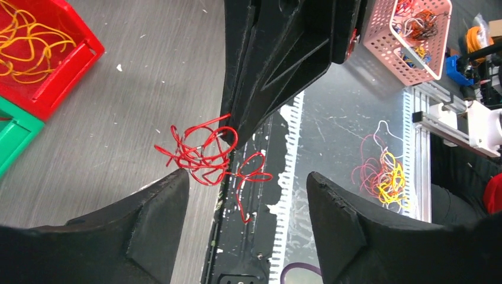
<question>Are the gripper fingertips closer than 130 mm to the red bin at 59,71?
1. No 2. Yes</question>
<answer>1</answer>
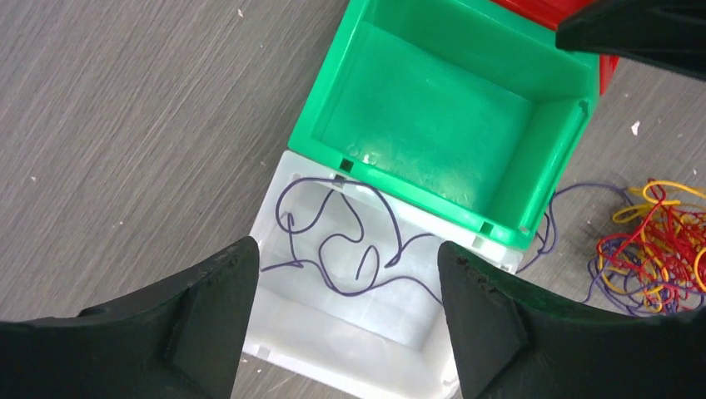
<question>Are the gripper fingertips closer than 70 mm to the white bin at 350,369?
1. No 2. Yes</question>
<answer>1</answer>
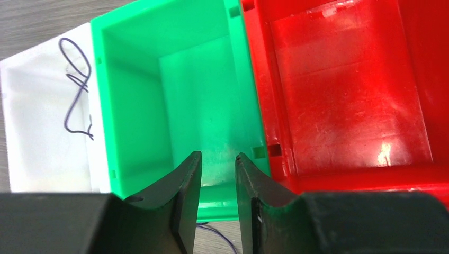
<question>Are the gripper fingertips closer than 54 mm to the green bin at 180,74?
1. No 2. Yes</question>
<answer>1</answer>
